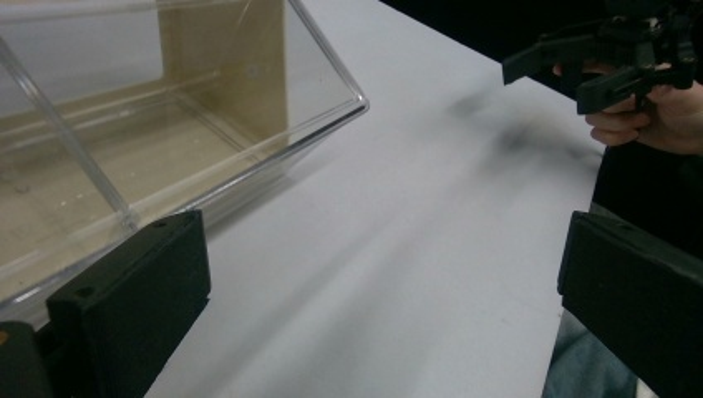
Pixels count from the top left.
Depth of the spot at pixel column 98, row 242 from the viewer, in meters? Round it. I'd say 0.10 meters.
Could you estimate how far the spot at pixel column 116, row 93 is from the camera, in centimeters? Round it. I'd say 26 centimeters.
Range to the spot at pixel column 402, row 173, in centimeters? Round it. It's 30 centimeters away.
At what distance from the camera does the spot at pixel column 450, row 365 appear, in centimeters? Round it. The spot at pixel column 450, row 365 sits about 19 centimeters away.
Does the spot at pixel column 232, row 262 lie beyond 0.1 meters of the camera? Yes
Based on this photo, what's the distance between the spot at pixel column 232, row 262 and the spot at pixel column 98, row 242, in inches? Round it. Around 4 inches.
